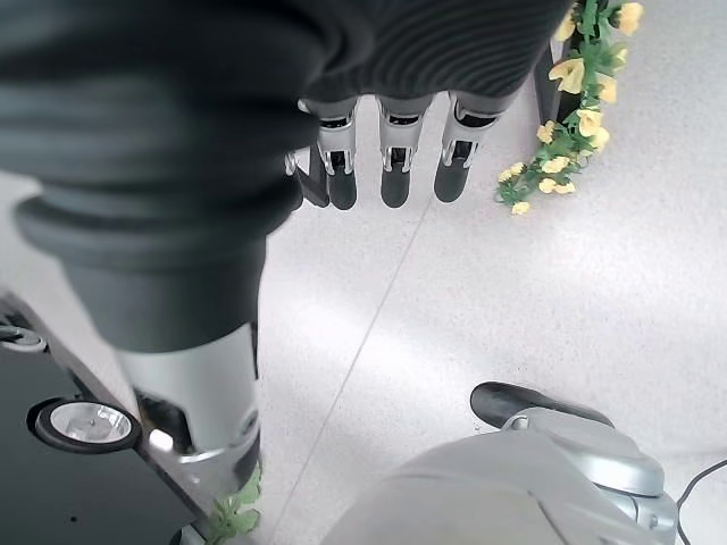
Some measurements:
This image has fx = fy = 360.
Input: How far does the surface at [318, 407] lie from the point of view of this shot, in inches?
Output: The surface at [318, 407] has a depth from the camera of 31.0 in.
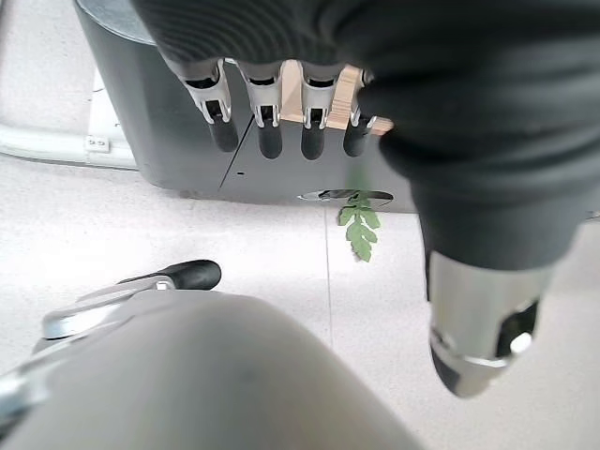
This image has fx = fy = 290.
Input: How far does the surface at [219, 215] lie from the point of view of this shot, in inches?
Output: The surface at [219, 215] has a depth from the camera of 27.3 in.
